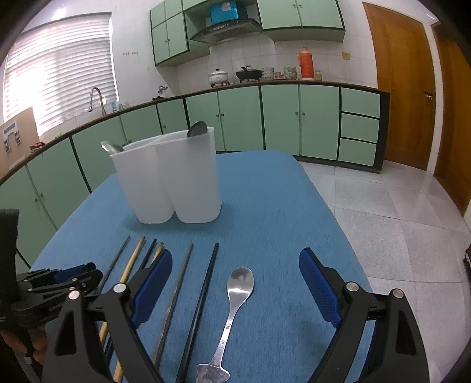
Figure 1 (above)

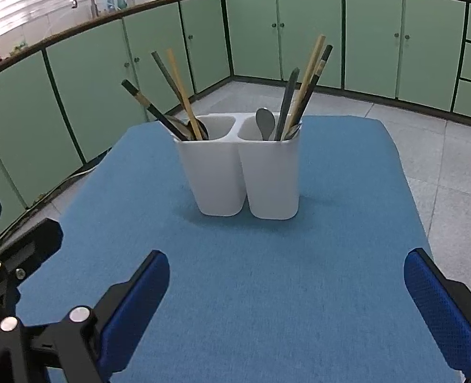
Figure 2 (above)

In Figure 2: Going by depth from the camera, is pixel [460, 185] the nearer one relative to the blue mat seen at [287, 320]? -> no
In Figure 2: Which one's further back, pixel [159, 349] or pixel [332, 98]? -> pixel [332, 98]
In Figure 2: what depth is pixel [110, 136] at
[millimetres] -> about 1601 mm
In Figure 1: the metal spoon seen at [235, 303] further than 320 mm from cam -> no
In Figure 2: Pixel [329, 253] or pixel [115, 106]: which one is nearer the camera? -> pixel [329, 253]
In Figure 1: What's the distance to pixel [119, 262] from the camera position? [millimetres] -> about 201 mm
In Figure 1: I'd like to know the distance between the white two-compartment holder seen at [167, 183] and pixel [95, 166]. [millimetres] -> about 1406 mm
